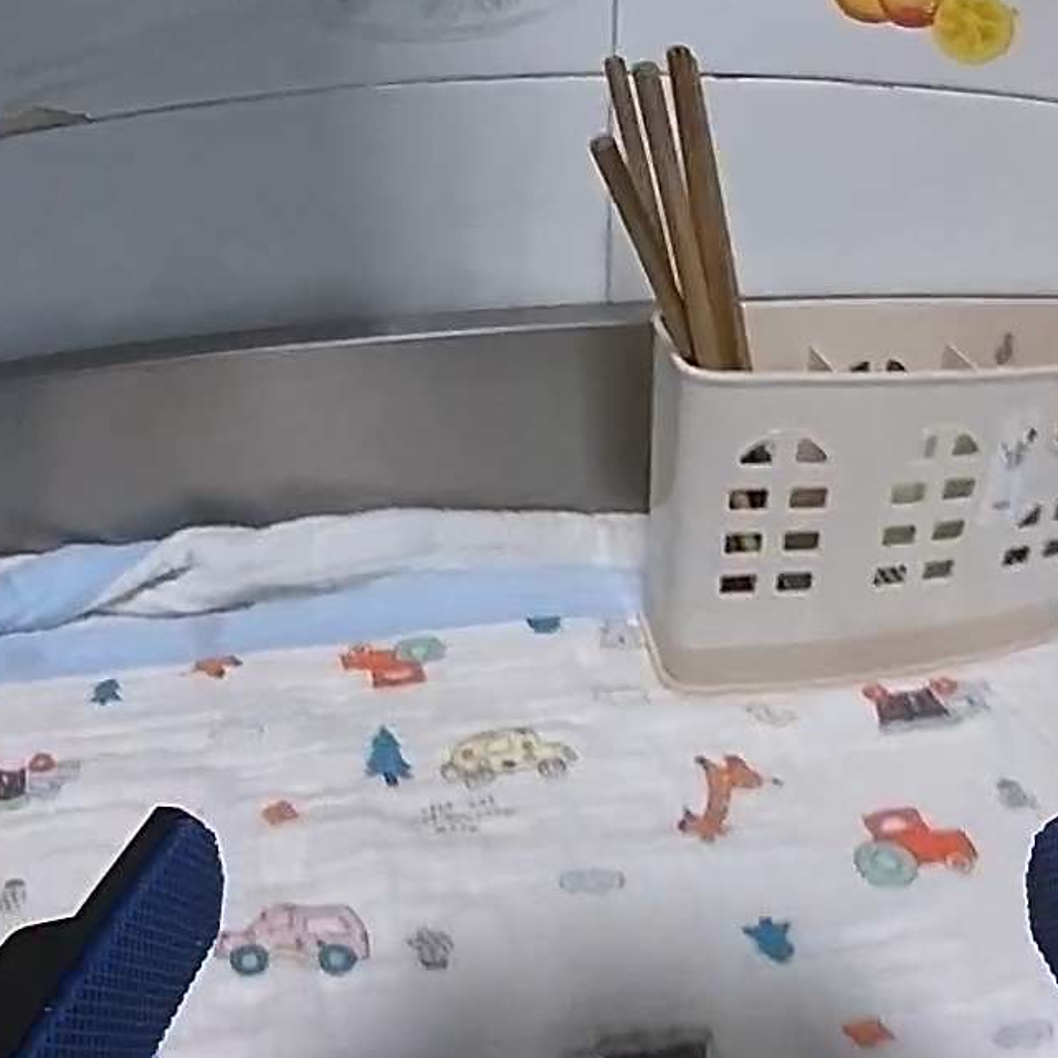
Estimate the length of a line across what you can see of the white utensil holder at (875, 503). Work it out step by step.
Actual size ≈ 15.6 cm
Opposite edges: (877, 302), (882, 677)
Apparent size = √((882 - 877)² + (677 - 302)²) = 375 px
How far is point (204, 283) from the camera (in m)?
0.425
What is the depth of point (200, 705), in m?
0.391
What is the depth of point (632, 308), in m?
0.466
